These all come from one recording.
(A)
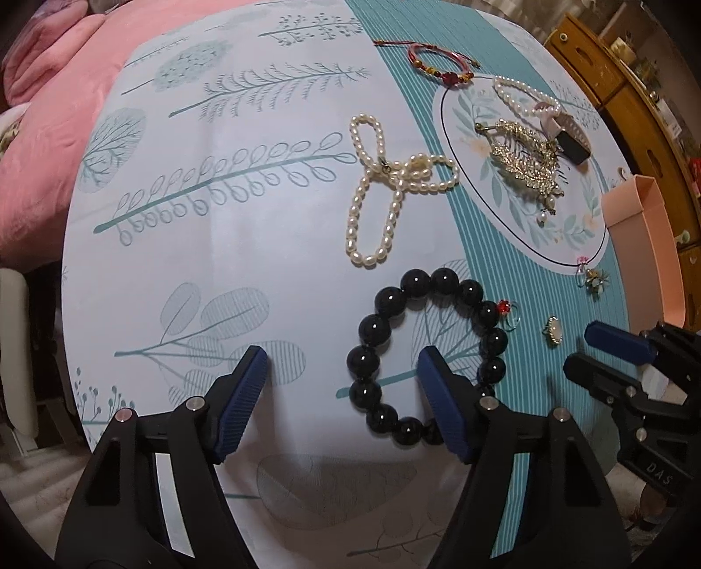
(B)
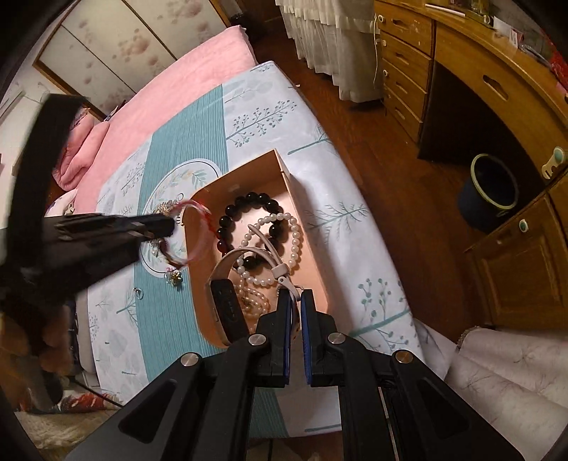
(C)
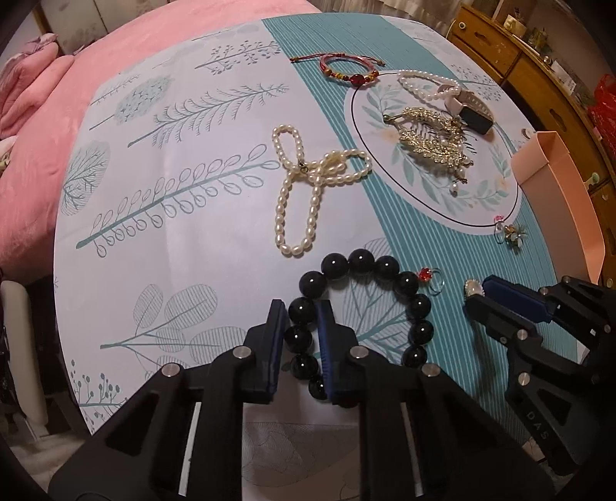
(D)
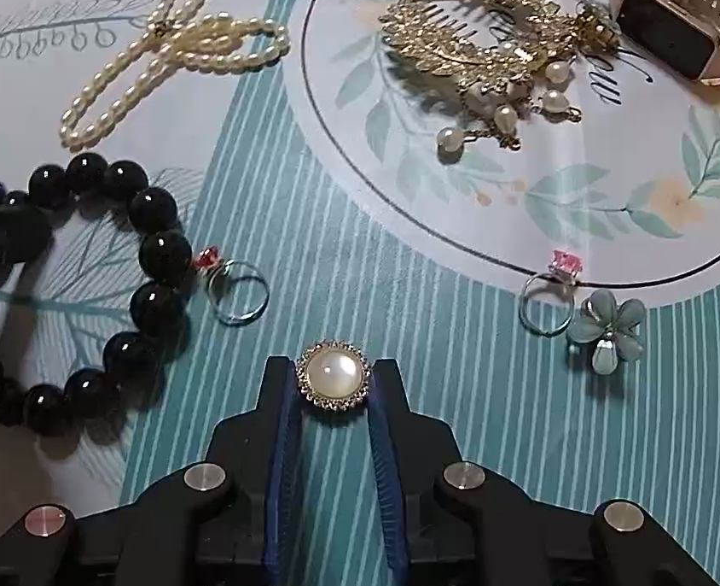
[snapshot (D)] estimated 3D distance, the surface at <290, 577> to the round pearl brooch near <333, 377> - 53 millimetres
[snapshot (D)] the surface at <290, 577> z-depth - 117 millimetres
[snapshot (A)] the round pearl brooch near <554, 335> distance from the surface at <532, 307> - 26 millimetres
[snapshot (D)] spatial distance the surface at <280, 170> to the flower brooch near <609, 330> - 105 millimetres
